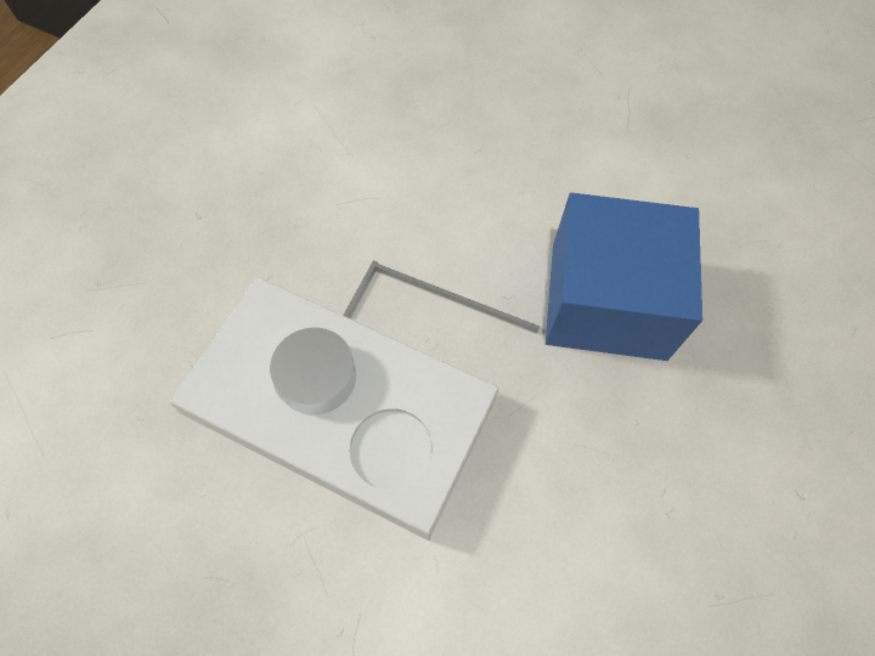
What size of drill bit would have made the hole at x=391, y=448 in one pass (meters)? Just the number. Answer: 0.028
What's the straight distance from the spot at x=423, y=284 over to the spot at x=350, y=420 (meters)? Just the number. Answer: 0.066
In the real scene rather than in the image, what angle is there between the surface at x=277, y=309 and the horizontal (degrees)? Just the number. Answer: 0
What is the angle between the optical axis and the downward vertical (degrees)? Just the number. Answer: 25
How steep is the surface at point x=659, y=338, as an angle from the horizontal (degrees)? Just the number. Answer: 90
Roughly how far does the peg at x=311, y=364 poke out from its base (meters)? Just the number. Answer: 0.011
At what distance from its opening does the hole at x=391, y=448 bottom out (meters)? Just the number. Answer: 0.003
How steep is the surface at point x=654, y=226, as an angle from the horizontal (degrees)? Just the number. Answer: 0
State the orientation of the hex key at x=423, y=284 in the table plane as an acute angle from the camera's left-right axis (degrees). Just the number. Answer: 23
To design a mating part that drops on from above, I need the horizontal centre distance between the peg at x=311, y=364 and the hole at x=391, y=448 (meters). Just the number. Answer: 0.037
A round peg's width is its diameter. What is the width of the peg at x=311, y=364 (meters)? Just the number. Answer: 0.028
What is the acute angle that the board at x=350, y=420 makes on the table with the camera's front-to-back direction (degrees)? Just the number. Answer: 66
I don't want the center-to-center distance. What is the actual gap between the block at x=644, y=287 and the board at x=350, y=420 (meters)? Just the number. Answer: 0.031
